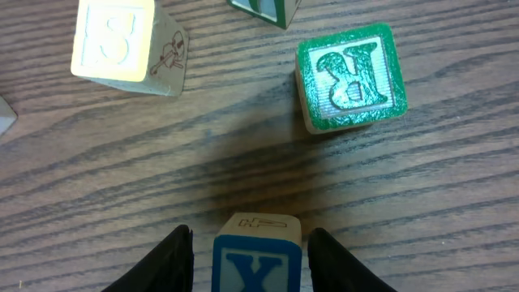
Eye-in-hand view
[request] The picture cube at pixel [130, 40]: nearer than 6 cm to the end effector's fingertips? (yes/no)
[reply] No
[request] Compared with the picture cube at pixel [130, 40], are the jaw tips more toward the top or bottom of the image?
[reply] Bottom
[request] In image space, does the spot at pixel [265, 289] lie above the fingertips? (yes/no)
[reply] No
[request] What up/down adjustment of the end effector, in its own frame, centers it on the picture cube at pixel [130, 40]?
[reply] 6.6 cm up
